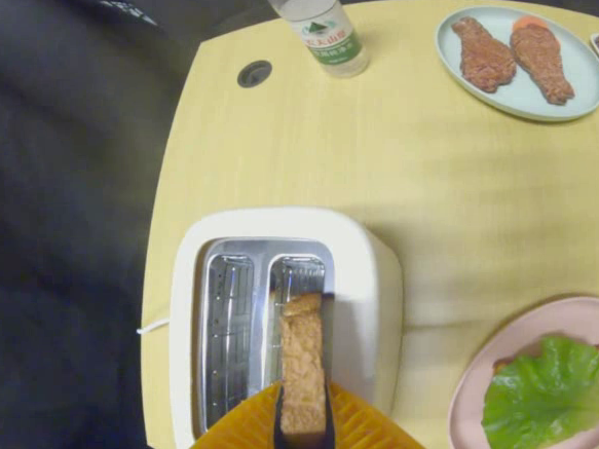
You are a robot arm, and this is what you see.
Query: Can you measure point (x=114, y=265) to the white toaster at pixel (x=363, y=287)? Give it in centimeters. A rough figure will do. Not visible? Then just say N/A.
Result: A string stretched from point (x=114, y=265) to the white toaster at pixel (x=363, y=287) would measure 61 centimetres.
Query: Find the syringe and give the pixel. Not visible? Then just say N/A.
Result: N/A
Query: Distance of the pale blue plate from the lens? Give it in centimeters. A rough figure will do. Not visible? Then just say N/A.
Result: The pale blue plate sits 25 centimetres from the camera.
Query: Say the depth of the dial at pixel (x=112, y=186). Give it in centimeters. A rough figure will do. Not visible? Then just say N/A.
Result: N/A
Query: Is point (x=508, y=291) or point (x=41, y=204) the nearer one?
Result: Between point (x=508, y=291) and point (x=41, y=204), the lens is nearest to point (x=508, y=291).
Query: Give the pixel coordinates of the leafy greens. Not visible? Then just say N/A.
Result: (x=547, y=394)
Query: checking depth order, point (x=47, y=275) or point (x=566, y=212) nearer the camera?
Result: Comparing point (x=47, y=275) with point (x=566, y=212), the nearer to the camera is point (x=566, y=212).
